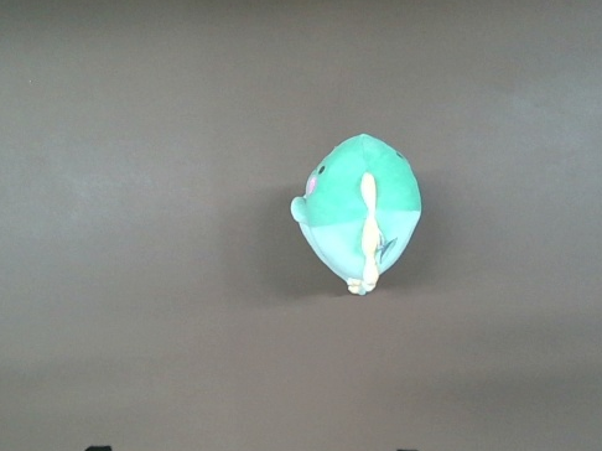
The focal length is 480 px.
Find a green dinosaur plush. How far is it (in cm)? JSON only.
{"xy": [357, 213], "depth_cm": 40.1}
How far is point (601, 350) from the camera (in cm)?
57.5
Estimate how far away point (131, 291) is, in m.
0.60
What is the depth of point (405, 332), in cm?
58.7
